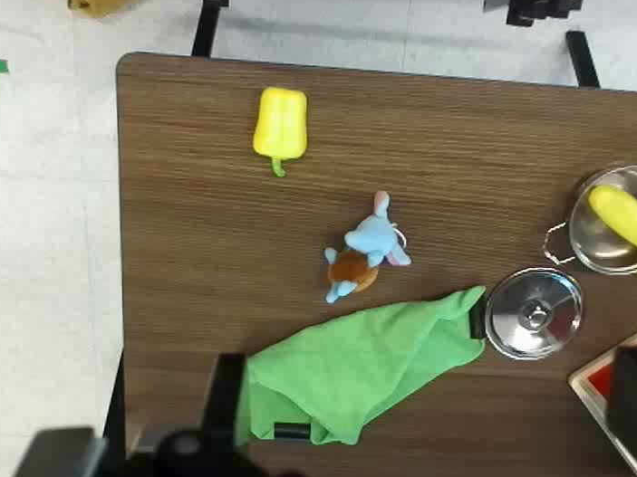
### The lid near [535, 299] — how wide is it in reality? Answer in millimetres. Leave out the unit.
96

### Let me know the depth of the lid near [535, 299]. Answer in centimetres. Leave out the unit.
65.6

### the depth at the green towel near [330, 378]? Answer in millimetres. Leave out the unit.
668

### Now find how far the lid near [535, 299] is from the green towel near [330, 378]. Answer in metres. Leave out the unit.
0.217

